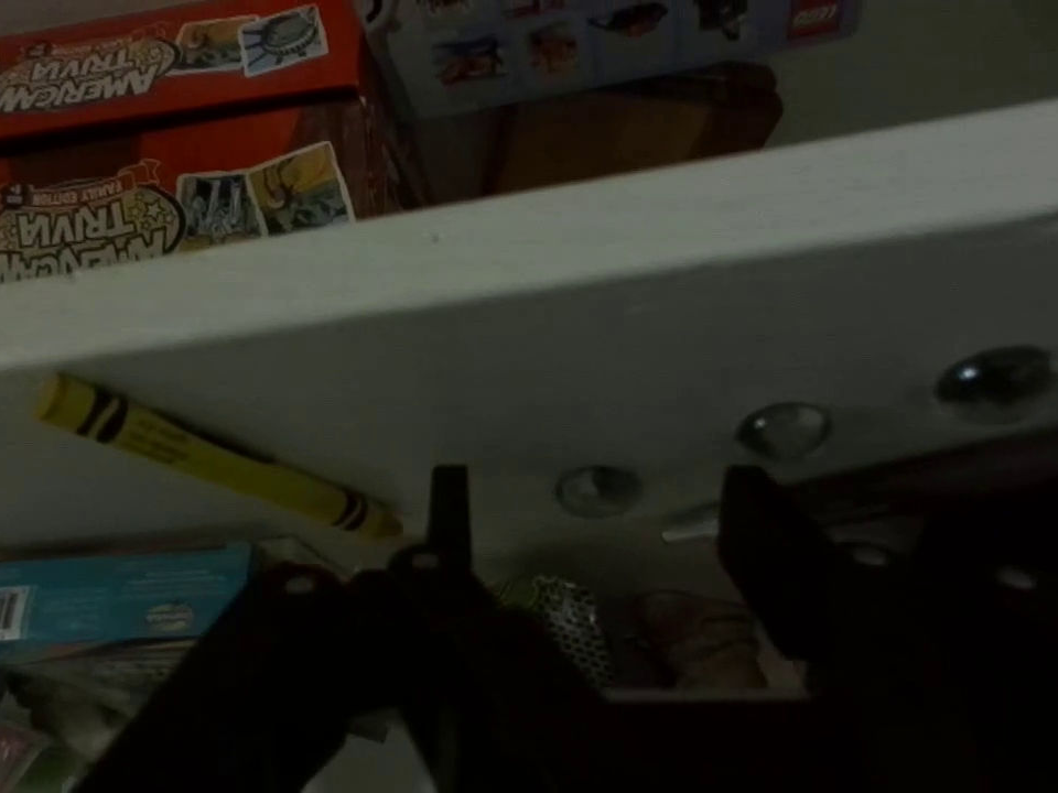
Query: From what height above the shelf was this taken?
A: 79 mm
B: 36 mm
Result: A
